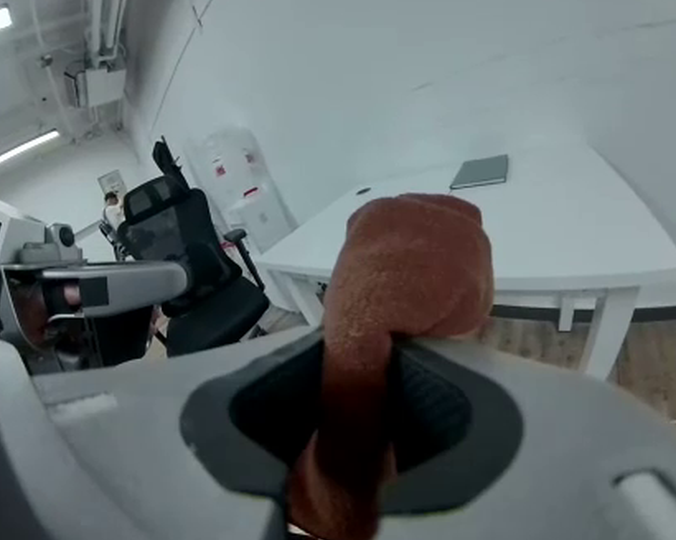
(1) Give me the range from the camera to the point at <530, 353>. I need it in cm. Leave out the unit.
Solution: 87.7
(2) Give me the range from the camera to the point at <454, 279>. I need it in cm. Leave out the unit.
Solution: 10.1
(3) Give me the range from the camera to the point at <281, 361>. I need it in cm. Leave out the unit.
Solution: 8.1
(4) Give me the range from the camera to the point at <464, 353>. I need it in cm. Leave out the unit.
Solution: 8.1
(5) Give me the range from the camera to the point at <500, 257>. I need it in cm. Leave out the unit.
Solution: 34.9
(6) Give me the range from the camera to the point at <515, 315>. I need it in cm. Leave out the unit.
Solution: 103.3
